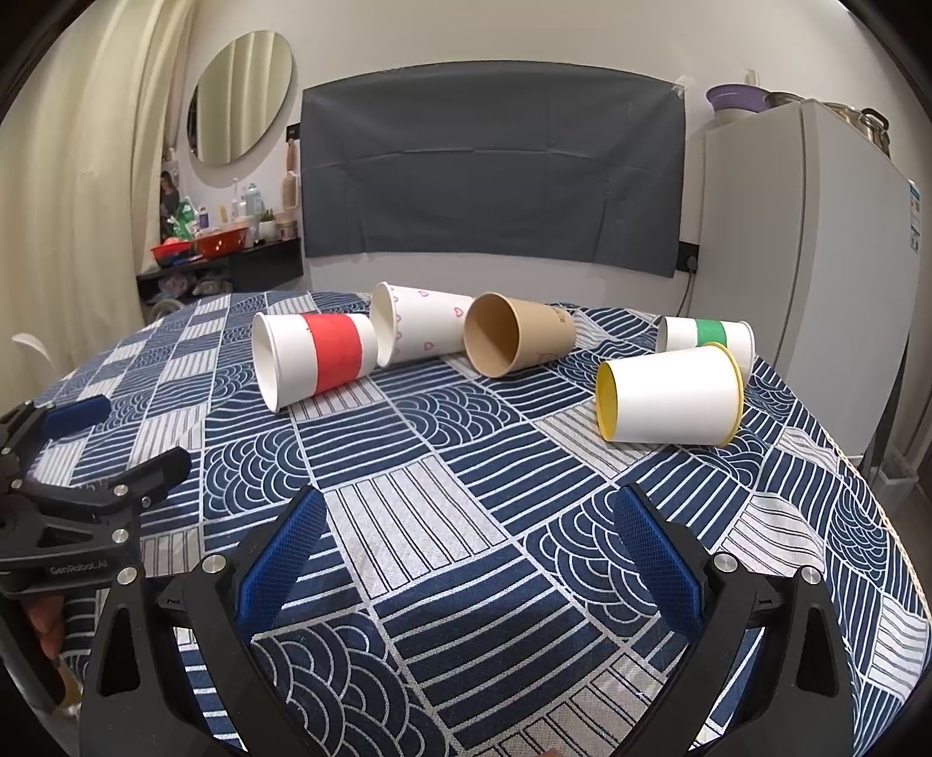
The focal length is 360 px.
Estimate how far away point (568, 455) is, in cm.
21.8
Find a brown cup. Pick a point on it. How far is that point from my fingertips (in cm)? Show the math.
Where the fingertips would meet: at (467, 486), depth ~ 12.9 cm
Brown cup: at (529, 324), depth ~ 27.5 cm
Ahead = object depth - fingertip depth = 27.5 - 12.9 = 14.6 cm
Right of the fingertips ~ 4.9 cm
Down from the fingertips ~ -8.6 cm
Distance = sqrt(ahead**2 + right**2 + down**2) = sqrt(14.6**2 + 4.9**2 + (-8.6)**2) = 17.6 cm
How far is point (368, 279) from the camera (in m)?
1.062
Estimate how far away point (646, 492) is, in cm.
18.5
